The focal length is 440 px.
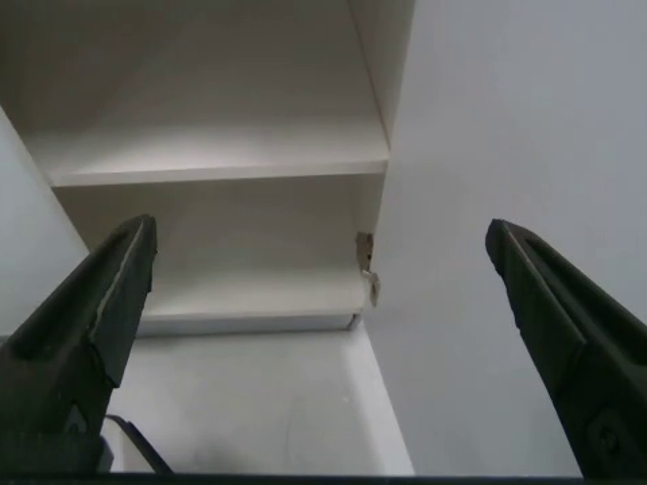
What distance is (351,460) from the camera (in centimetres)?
64.6

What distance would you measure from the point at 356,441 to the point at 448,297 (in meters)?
0.382

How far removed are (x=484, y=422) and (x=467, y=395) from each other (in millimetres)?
26

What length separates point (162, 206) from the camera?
772mm

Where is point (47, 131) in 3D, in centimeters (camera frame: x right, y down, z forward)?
(-33.4, -13.5, 50.6)

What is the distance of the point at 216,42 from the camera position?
64.2 centimetres

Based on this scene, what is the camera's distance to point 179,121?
20.78 inches

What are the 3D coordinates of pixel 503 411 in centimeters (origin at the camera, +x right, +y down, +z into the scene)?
(12.8, 12.1, 32.3)

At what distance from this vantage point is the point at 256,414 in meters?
0.685

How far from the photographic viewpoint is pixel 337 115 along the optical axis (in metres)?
0.542

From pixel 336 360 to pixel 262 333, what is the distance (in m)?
0.137

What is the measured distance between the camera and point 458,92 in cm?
30.9

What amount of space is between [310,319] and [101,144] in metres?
0.428

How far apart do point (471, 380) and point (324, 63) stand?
45.8cm

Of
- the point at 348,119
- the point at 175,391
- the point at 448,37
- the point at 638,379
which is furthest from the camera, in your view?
the point at 175,391

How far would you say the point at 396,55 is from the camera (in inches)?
16.75

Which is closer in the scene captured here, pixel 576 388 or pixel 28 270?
pixel 576 388

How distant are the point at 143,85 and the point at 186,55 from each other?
0.283 feet

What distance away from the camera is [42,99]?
1.776 ft

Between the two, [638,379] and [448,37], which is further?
[448,37]

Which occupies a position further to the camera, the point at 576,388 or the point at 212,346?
the point at 212,346

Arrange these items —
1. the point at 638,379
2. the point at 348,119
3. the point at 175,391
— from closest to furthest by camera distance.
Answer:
1. the point at 638,379
2. the point at 348,119
3. the point at 175,391

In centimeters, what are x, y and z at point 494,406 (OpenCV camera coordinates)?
(12.7, 12.2, 33.7)
